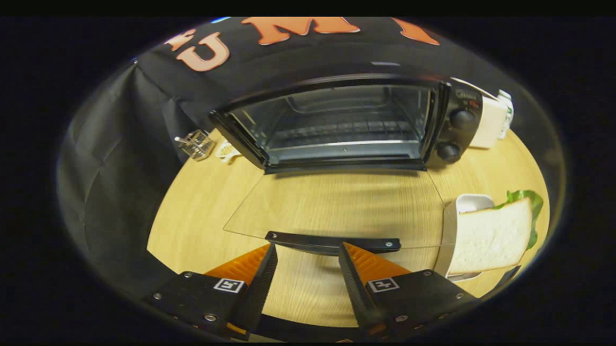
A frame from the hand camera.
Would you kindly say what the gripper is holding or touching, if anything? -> Nothing clearly held; its fingers are at a black handle.
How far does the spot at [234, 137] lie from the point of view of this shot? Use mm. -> 275mm
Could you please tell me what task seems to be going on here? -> The gripper seems to be opening or closing the door of a toaster oven.
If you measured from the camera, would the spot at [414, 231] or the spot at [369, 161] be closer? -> the spot at [414, 231]
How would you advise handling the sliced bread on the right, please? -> Grip it gently to avoid squashing it.
